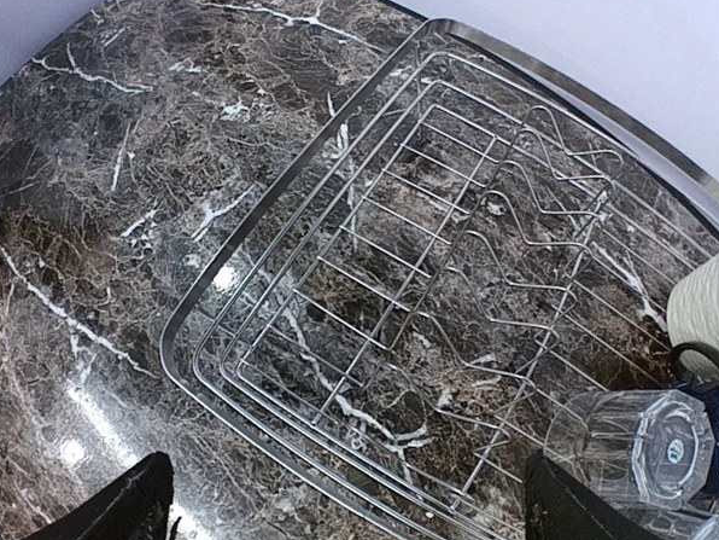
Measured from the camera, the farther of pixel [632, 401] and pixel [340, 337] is pixel [340, 337].
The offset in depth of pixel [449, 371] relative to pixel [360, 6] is -14.5 cm.
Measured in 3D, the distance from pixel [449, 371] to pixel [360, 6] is 42.7 cm.
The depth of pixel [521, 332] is 30.3 cm.
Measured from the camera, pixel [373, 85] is 25.4 cm away.
